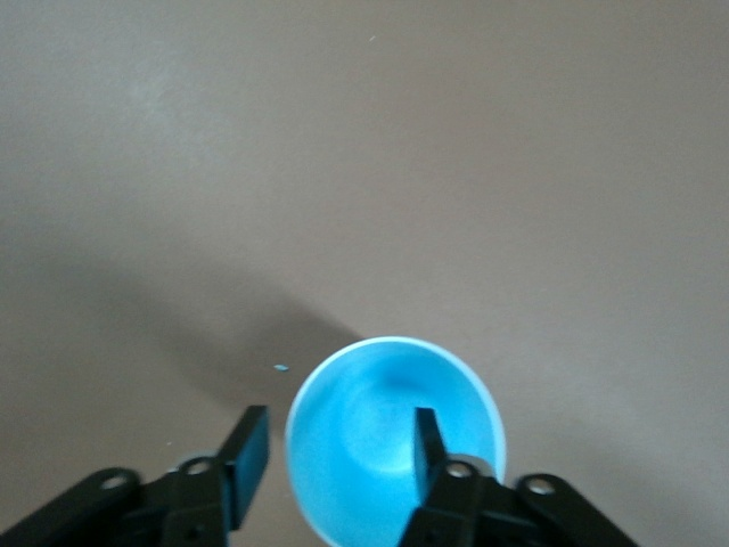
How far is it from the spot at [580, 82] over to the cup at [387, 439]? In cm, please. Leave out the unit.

27.0

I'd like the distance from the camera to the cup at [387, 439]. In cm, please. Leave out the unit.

25.0

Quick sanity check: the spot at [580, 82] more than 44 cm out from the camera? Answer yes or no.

No.

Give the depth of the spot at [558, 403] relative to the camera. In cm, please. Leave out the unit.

28.3

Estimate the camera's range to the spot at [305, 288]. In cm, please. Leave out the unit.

27.6

